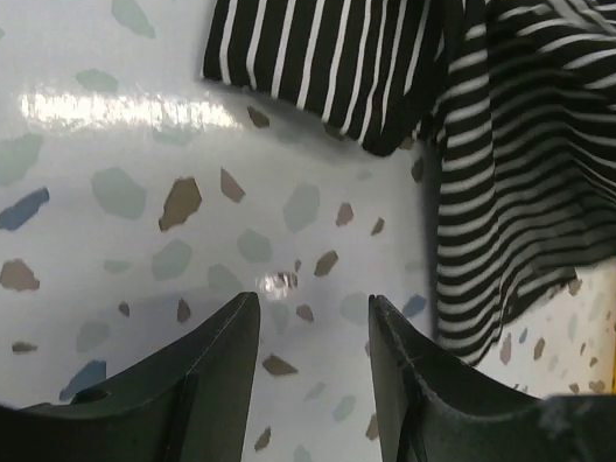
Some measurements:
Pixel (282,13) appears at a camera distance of 15.5 centimetres.
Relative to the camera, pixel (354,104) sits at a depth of 16.8 centimetres.
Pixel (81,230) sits 14.7 centimetres from the camera.
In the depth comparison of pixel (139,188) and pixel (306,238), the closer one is pixel (139,188).
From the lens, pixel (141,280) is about 15.8 centimetres away.
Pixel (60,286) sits 14.6 centimetres from the camera.
